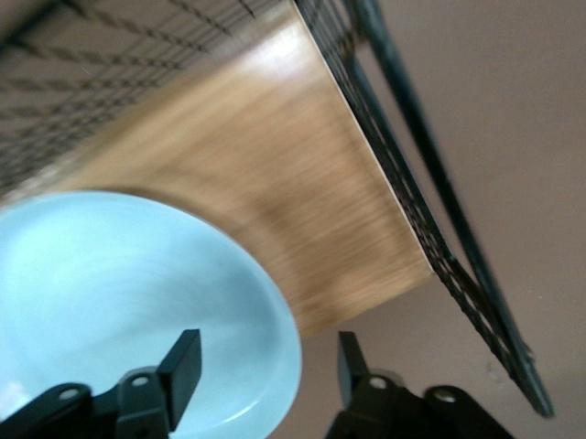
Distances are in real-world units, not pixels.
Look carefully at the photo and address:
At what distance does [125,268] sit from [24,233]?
2.00 inches

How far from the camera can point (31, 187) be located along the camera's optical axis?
17.5 centimetres

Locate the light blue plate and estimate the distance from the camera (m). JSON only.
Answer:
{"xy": [120, 293], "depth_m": 0.193}

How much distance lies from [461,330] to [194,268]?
33.6 cm

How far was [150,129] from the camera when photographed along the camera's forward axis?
0.540ft

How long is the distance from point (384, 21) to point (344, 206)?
195 millimetres

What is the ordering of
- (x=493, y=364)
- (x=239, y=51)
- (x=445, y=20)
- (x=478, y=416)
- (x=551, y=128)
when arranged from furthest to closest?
(x=493, y=364) → (x=551, y=128) → (x=445, y=20) → (x=239, y=51) → (x=478, y=416)

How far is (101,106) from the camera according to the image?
0.311 metres

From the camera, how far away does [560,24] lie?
284 millimetres

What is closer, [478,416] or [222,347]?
[478,416]

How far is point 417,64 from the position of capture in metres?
0.297

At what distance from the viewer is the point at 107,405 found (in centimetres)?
10.9

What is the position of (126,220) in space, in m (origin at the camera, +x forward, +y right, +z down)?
(0.176, -0.084, 0.000)

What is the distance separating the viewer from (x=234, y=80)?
156 millimetres

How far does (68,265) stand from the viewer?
18.7 centimetres

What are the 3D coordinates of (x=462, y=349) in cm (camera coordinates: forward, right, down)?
(40.8, 19.4, 15.0)

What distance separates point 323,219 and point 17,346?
192 mm

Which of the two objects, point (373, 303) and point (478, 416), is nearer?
point (478, 416)
